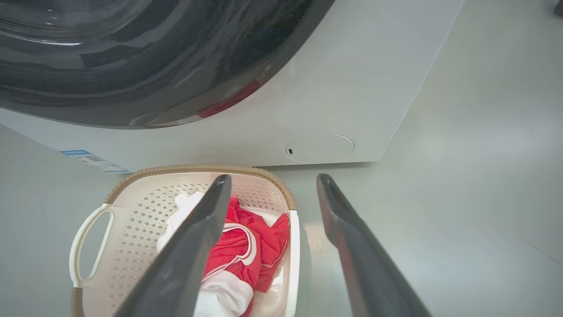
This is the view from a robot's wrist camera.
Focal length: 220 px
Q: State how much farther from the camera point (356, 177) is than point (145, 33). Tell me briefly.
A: Estimated 226 millimetres.
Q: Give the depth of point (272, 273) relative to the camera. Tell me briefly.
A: Roughly 309 millimetres from the viewpoint.
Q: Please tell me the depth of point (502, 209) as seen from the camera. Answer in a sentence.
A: The depth is 335 millimetres.
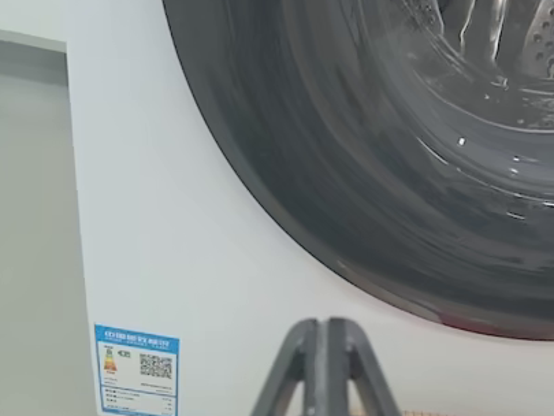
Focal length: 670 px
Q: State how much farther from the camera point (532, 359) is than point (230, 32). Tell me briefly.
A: Estimated 117 millimetres.
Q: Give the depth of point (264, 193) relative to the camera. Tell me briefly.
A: Roughly 435 millimetres from the viewpoint.
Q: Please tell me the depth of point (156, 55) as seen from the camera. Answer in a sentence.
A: The depth is 421 millimetres.
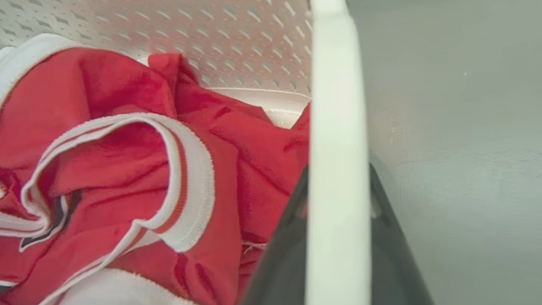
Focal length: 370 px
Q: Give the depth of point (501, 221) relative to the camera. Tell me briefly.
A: Roughly 240 millimetres from the viewpoint.
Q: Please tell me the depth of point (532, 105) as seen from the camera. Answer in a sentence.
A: The depth is 250 millimetres.
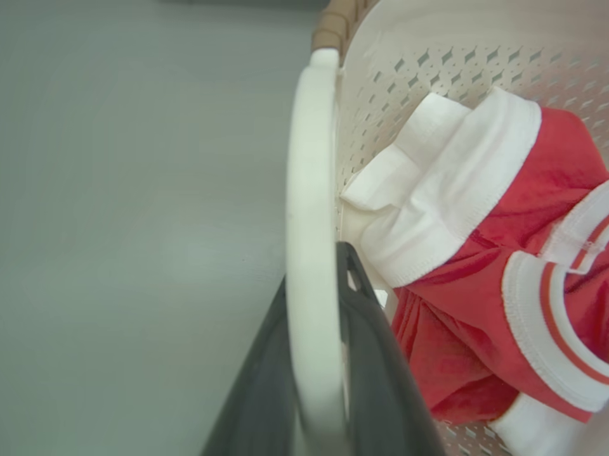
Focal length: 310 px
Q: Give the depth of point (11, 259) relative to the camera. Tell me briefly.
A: Roughly 332 millimetres from the viewpoint.
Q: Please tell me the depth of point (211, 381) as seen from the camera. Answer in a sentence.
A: The depth is 316 millimetres.
